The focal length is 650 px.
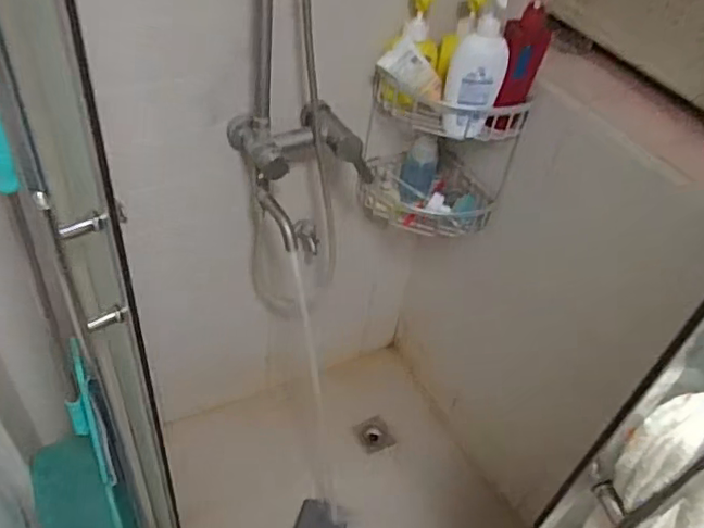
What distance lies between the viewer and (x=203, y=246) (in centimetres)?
138.7

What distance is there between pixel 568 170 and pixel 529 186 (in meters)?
0.103

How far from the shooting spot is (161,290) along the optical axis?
141.0 centimetres

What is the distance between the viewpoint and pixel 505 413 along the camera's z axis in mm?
1488

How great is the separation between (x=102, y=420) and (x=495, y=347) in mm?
899

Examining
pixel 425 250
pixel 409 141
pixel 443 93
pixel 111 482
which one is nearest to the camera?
pixel 111 482

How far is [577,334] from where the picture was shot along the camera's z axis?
130.6cm

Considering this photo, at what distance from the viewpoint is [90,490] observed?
1.154 meters

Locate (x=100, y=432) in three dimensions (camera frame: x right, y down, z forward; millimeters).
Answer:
(-397, 267, 971)

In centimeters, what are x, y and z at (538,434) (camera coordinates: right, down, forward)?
(40.1, 37.6, 142.1)

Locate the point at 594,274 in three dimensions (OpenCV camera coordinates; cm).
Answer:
(44.3, 2.5, 123.9)

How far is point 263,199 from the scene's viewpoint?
1.189 m

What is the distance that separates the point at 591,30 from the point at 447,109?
0.310 metres

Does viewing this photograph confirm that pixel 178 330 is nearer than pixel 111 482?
No

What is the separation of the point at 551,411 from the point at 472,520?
355mm

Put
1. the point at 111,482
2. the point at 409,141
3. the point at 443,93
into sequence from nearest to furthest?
the point at 111,482 < the point at 443,93 < the point at 409,141

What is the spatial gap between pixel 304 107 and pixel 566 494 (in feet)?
2.661

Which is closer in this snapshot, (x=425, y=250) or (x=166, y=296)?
(x=166, y=296)

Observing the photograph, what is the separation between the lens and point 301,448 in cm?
154.9

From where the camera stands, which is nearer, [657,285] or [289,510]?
[657,285]

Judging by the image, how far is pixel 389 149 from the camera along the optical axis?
135.1 cm

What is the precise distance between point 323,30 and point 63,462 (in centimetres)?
106.6

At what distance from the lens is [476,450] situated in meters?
1.583
